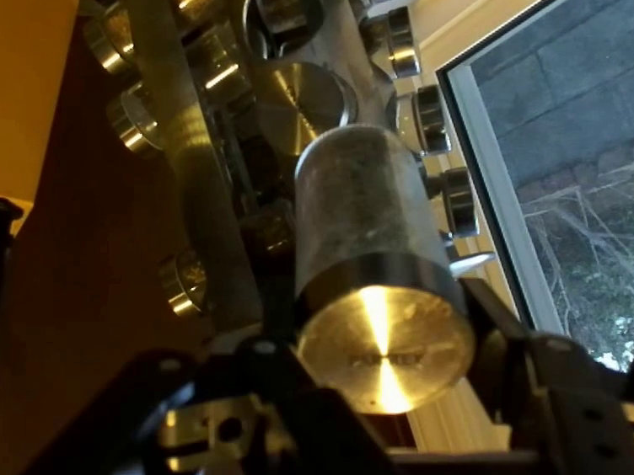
**Question:** What's the 3D distance the point at (630, 372) to the point at (545, 389)? (in centimetres)
**Answer:** about 2.9 centimeters

**Question:** Please tell me whether the point at (116, 302) or the point at (360, 360) is farther from the camera.
**Answer:** the point at (116, 302)

**Question:** depth of the point at (510, 417)
(in centimetres)
**Answer:** about 13.7 centimeters

**Question:** Camera distance of the point at (630, 372)? (in centimetres)
**Answer:** about 12.8 centimeters

**Question:** I'm wondering how far the point at (375, 242) is from the point at (116, 302). (in centimetres)
**Answer:** about 40.9 centimeters

**Question:** I need the actual distance from the point at (244, 163) to the point at (510, 417), not the on-screen one. (in centimetres)
**Answer:** about 24.8 centimeters

**Question:** The point at (375, 242) is less than 40 centimeters from camera, true? Write 1 for yes and 0 for no.
**Answer:** 1

